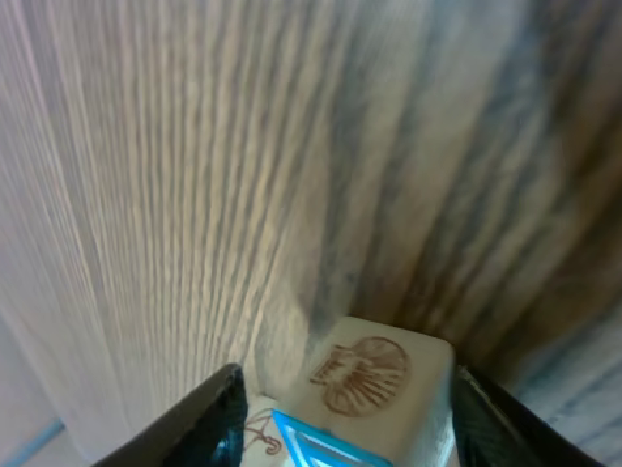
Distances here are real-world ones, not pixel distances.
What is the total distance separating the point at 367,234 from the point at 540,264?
1.36 inches

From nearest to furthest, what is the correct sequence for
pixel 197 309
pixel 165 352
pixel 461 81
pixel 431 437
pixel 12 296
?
pixel 461 81
pixel 431 437
pixel 197 309
pixel 165 352
pixel 12 296

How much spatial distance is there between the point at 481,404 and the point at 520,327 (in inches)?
0.69

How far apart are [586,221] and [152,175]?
0.114 metres

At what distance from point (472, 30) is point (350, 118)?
0.026 metres

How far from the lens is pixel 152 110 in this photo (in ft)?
0.372

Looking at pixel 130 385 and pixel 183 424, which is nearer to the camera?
pixel 183 424

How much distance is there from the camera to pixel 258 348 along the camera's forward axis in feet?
0.493

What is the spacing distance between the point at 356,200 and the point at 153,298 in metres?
0.123

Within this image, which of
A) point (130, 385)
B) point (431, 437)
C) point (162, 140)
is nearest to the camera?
point (431, 437)

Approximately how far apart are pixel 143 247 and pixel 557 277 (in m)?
0.138

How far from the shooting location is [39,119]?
15.3 centimetres

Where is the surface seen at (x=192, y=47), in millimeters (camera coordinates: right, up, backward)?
(-25, 40, -93)

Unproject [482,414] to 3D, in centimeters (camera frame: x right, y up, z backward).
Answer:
(3.1, -3.2, -7.3)

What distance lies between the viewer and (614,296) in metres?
0.066

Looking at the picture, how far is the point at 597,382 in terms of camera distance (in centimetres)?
7.7

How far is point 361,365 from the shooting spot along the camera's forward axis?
91mm

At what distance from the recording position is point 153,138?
0.119m

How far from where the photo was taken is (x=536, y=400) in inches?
3.46

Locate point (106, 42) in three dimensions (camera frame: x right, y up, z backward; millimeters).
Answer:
(-51, 48, -110)

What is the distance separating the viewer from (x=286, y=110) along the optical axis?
0.087m
